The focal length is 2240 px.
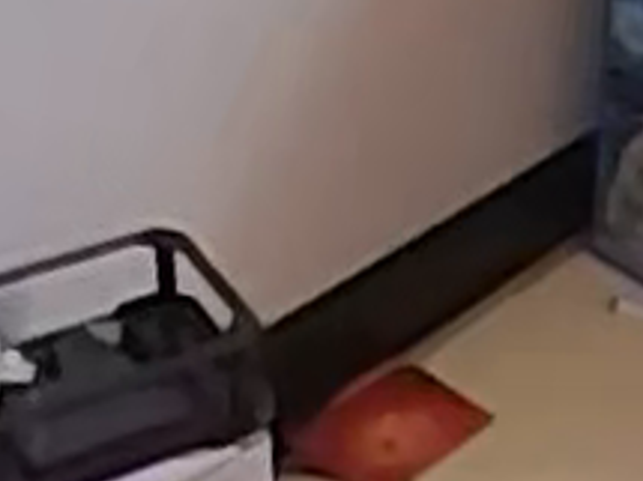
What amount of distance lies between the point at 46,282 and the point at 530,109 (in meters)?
0.300

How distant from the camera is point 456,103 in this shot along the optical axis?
111.9cm

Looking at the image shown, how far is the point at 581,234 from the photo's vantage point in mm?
1257

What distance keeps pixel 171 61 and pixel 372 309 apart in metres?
0.299

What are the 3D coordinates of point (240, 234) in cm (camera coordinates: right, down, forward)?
(-3.7, -0.3, 105.7)

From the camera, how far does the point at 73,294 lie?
1011 mm

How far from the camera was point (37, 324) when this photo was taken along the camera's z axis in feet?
3.323

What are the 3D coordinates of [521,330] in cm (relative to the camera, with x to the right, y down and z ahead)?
(10.6, 4.8, 119.3)

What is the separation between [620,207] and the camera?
1204 mm

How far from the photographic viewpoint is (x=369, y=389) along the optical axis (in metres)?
1.172

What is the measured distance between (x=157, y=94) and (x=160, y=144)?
0.038 meters

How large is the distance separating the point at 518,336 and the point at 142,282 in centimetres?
24.6

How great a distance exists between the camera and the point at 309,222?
1.089 meters

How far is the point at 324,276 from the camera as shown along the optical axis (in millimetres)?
1131

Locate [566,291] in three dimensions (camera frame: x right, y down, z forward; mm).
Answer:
(133, 28, 1214)

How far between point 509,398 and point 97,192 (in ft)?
0.938

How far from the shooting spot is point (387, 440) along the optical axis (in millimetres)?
1164

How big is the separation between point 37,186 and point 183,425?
4.60 inches
